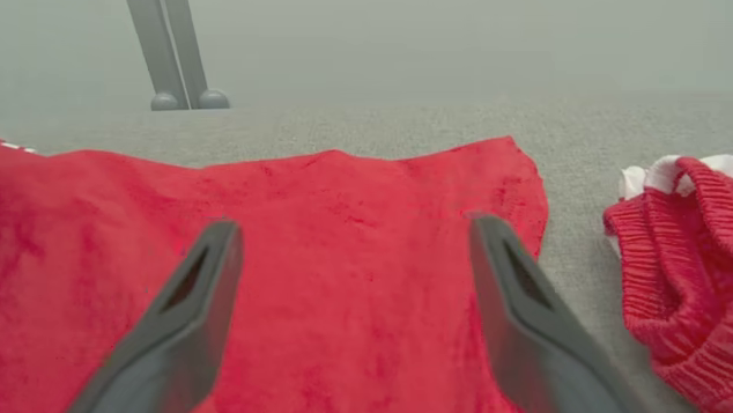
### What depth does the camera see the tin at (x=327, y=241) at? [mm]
I can't see the tin here.

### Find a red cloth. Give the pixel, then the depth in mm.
(x=333, y=331), 236 mm

